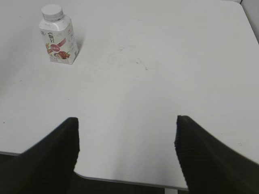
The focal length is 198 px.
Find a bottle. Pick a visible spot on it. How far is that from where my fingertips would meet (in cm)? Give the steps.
Where the fingertips would meet: pixel (128, 130), depth ≈ 12.1 cm
Bottle: pixel (59, 38), depth ≈ 40.9 cm
Ahead = object depth − fingertip depth = 40.9 − 12.1 = 28.8 cm
Right of the fingertips ≈ -14.4 cm
Down from the fingertips ≈ -13.1 cm
Total distance = √(ahead² + right² + down²) = √(28.8² + (-14.4)² + (-13.1)²) = 34.8 cm
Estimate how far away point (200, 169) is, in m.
0.088
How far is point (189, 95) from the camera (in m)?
0.424
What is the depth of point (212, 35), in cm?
55.1
